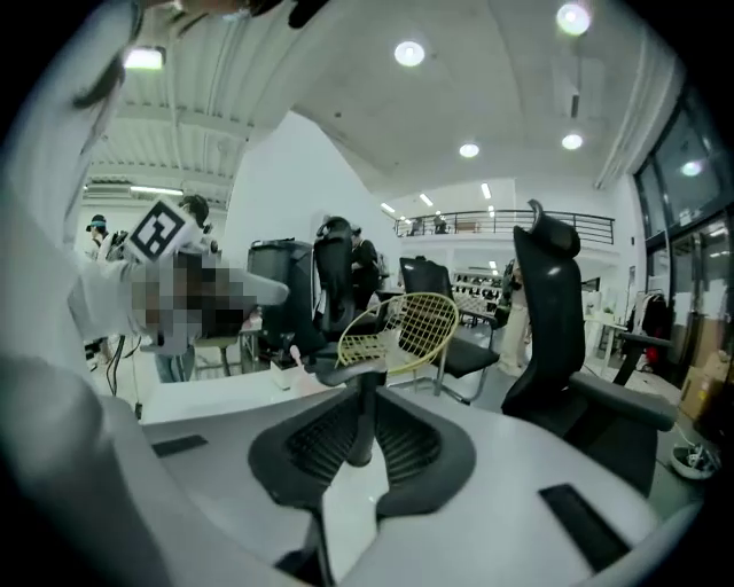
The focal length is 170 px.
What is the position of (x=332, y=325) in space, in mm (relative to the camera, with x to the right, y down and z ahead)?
(-233, 155, 1093)

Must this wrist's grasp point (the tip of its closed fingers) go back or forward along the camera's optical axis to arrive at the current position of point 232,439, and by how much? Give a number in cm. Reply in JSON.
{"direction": "back", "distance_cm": 6.3}

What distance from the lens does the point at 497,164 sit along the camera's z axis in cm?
345.6

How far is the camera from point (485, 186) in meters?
4.199

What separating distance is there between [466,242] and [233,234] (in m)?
5.328

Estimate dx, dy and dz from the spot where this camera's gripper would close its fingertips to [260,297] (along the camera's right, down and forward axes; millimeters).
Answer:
(-110, -57, 65)

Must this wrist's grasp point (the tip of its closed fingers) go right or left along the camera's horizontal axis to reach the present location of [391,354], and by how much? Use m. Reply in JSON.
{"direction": "right", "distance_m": 0.126}

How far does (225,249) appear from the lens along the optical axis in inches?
50.03

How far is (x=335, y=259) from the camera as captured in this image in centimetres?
106.6

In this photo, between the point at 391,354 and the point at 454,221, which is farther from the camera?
the point at 454,221

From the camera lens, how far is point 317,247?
4.010 feet

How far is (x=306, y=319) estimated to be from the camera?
1.521m

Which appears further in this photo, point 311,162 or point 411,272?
point 311,162

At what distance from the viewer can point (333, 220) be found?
3.438 ft

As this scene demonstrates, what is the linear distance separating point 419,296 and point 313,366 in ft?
3.535

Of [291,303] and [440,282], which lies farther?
[291,303]

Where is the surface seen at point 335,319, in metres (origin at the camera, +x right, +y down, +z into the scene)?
(-0.213, 0.120, 1.108)

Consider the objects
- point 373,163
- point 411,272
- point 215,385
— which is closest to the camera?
point 215,385

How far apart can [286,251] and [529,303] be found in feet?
4.903

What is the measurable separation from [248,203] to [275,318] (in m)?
1.190

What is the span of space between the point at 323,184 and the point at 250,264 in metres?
1.925

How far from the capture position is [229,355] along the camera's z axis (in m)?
1.318

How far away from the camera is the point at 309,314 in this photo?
1.538 metres

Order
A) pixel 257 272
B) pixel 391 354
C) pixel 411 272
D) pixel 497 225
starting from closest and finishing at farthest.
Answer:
pixel 391 354
pixel 411 272
pixel 257 272
pixel 497 225

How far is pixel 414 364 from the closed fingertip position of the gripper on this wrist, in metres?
0.426

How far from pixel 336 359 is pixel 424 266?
1.036m

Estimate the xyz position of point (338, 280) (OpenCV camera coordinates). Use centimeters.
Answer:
(-19.1, -13.4, 111.1)
